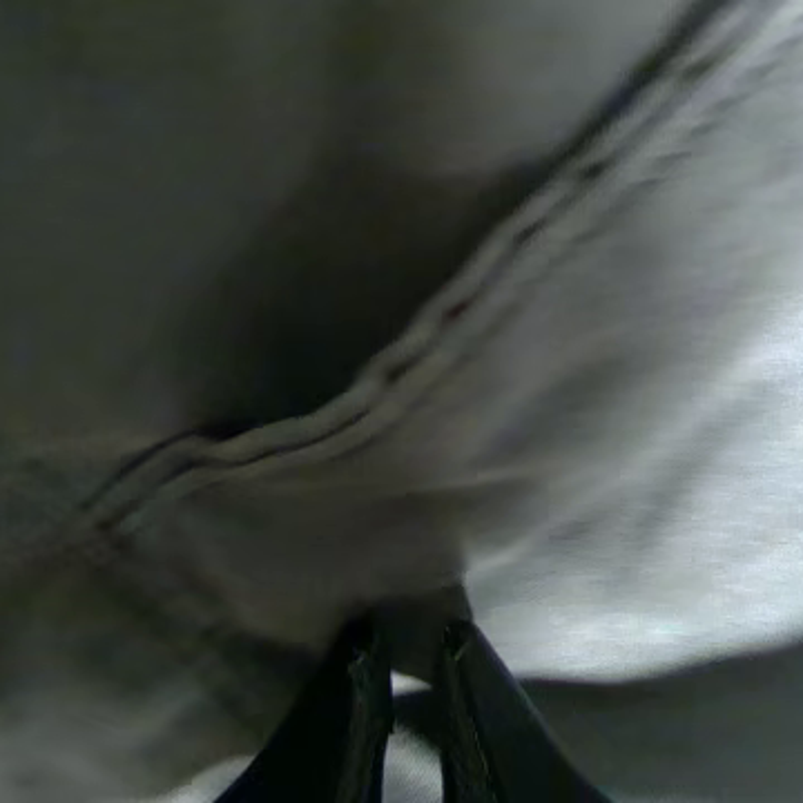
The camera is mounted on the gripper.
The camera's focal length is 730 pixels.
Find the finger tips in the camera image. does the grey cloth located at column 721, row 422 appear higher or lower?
Higher.

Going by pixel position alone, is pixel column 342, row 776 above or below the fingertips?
Below.

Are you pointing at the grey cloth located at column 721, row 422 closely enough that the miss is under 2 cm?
No.

